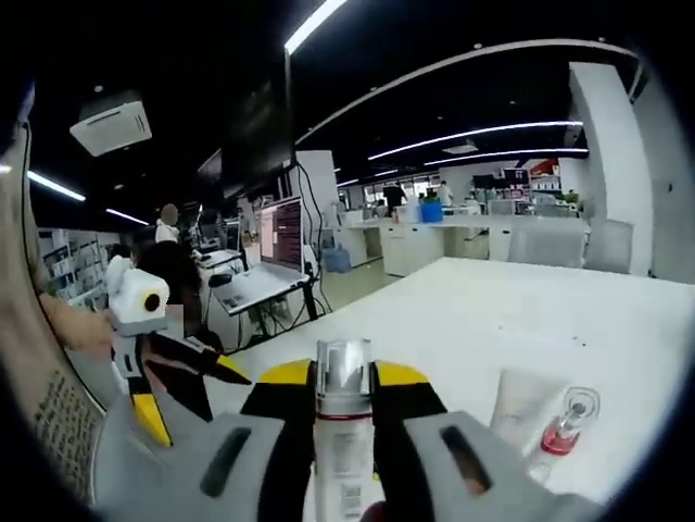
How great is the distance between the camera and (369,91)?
2.50 meters

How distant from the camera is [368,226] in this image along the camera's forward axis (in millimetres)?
3393

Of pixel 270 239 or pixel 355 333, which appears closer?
pixel 355 333

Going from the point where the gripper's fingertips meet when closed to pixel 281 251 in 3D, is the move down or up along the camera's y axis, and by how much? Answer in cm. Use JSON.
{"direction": "up", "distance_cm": 8.5}

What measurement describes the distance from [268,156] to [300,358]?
0.51 m

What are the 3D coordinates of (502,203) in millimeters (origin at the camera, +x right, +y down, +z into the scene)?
(2392, -863, 2813)

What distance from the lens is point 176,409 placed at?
0.24 m

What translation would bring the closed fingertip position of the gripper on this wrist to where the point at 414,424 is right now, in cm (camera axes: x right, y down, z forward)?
(0.9, -0.6, -7.4)

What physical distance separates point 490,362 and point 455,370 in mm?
76

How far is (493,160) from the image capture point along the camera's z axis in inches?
176.26

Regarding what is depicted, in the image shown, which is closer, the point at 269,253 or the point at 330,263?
the point at 269,253

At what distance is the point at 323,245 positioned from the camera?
4305mm

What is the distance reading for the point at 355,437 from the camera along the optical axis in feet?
0.28

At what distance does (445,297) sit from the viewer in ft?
2.23

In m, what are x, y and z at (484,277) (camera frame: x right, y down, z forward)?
(0.538, 0.067, 0.763)

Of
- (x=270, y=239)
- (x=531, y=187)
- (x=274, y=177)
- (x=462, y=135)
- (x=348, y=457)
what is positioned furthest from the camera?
(x=462, y=135)

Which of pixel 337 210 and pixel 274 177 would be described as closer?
pixel 274 177

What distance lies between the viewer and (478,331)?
18.26 inches

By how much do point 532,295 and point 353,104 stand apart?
134.63 inches

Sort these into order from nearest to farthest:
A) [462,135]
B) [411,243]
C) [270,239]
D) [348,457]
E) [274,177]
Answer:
[348,457] → [274,177] → [270,239] → [411,243] → [462,135]

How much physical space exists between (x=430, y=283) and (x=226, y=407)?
0.77m

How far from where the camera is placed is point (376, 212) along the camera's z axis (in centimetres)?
444.7

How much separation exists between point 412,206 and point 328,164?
272.1cm

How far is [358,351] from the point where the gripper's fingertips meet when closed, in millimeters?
24

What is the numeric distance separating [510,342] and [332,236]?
3765 mm

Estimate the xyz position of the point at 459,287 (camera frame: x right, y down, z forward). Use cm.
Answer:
(40.4, 9.6, 73.2)

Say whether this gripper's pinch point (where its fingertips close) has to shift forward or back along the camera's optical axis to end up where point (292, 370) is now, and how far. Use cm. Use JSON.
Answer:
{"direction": "back", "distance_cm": 3.4}
